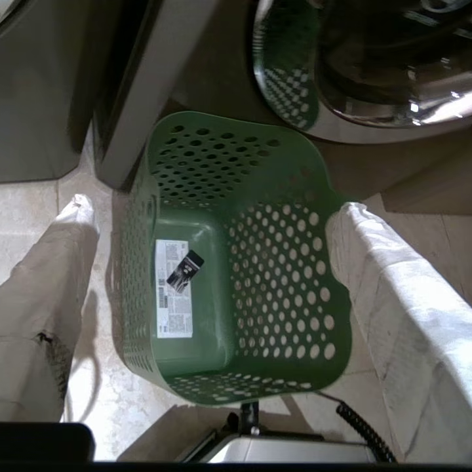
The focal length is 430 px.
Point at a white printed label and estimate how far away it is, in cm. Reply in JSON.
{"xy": [173, 302], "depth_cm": 81.2}
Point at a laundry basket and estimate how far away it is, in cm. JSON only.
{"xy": [234, 198], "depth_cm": 80.2}
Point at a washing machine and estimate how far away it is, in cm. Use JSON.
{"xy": [368, 73], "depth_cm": 52.8}
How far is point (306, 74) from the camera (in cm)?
50.4
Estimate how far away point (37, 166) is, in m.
0.72
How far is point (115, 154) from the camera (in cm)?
71.5
